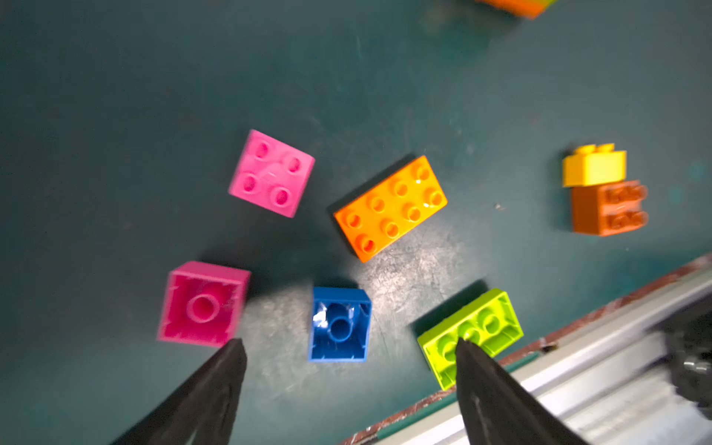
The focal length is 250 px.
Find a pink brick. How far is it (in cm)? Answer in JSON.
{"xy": [273, 172], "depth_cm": 12.5}
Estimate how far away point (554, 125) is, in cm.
17.5
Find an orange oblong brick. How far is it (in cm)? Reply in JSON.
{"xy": [374, 221], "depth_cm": 14.6}
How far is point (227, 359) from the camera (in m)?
0.083
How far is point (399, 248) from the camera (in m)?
0.157
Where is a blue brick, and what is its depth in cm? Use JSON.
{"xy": [342, 306], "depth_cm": 13.9}
